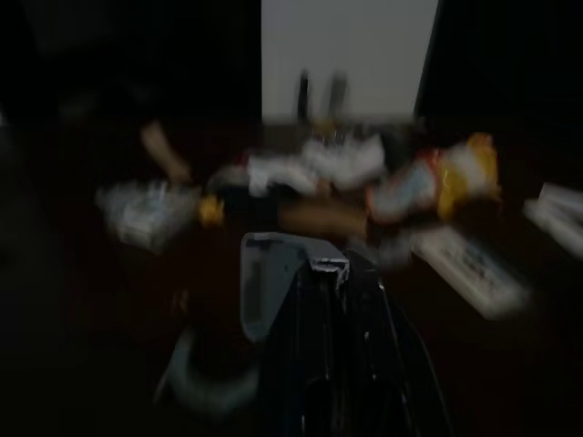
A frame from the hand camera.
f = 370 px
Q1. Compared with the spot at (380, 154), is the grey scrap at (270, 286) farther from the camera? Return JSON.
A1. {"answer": false}

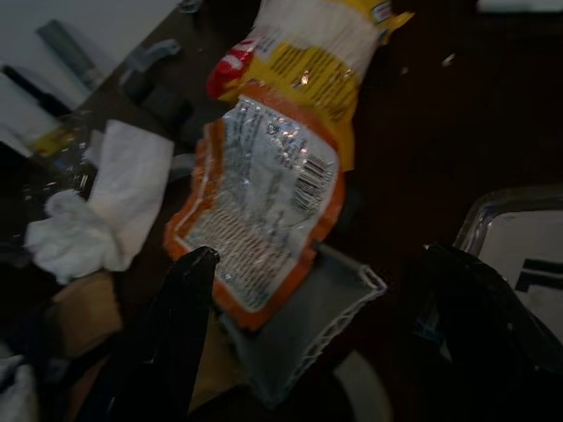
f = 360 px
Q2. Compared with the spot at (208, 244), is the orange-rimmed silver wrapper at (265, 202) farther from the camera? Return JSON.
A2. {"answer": false}

